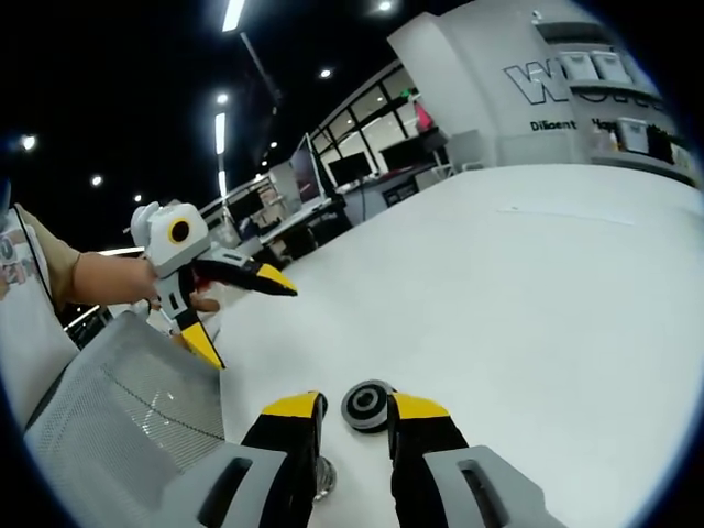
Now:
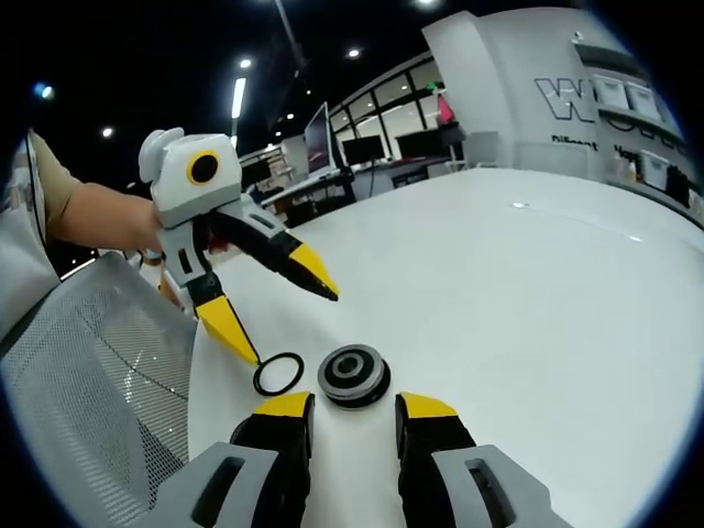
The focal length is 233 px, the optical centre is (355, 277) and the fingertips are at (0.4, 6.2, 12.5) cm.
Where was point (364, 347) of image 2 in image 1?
[378, 381]
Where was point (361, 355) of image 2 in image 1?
[375, 390]
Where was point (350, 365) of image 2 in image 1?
[367, 399]
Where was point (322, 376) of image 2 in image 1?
[345, 410]
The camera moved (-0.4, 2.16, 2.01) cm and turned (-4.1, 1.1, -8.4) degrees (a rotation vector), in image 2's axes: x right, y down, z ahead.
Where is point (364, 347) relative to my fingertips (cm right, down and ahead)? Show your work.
In image 1: (378, 381)
Lens distortion: too large to triangulate
Depth ~ 14.8 cm
Right of the camera = (x - centre x) * depth / focal length = (364 - 355) * 14.8 / 233 = 0.6 cm
Down from the camera = (y - centre y) * depth / focal length = (347 - 277) * 14.8 / 233 = 4.4 cm
From the fingertips = (right, down, depth) - fingertips = (0.6, 4.4, 14.8) - (0.4, 6.2, 12.5) = (0.2, -1.8, 2.3) cm
Is that point where the fingertips would close? no
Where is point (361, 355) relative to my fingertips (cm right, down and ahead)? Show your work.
In image 1: (375, 390)
Lens distortion: too large to triangulate
Depth ~ 14.2 cm
Right of the camera ~ 0.4 cm
Down from the camera ~ 5.0 cm
From the fingertips = (right, down, depth) - fingertips = (0.4, 5.0, 14.2) - (0.4, 6.2, 12.5) = (0.0, -1.2, 1.7) cm
Is that point where the fingertips would close? no
